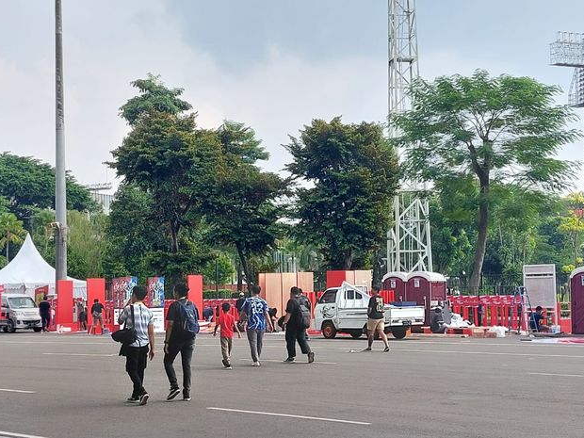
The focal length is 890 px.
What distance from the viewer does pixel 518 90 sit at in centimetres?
4065

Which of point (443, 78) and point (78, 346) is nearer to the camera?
point (78, 346)

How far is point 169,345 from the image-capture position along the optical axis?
13952 millimetres

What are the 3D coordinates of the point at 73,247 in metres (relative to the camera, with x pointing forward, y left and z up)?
(72.49, 17.87, -2.31)

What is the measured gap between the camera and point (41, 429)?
451 inches

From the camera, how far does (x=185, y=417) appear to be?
1215 centimetres

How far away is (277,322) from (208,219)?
50.0 ft

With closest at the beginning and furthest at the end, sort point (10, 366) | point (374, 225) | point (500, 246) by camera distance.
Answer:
point (10, 366), point (374, 225), point (500, 246)

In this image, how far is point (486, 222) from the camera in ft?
138

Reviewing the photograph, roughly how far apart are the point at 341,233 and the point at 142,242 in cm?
1551

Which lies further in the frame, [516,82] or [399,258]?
[399,258]

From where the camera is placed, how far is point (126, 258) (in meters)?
59.3

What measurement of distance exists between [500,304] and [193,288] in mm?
14327

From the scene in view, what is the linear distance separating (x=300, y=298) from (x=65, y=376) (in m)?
5.94

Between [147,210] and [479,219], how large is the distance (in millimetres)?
24146

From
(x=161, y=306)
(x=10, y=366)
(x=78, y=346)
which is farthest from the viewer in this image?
(x=161, y=306)

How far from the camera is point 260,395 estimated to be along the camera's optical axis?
14.7 meters

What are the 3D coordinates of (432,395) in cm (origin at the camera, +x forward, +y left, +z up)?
(1420, -225, -282)

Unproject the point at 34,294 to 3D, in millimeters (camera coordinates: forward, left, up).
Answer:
(49577, 14375, -4205)

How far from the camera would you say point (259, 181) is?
166 feet

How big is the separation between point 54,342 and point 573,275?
18965mm

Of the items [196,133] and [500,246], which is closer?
[196,133]

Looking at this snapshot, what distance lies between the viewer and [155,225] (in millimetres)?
57560
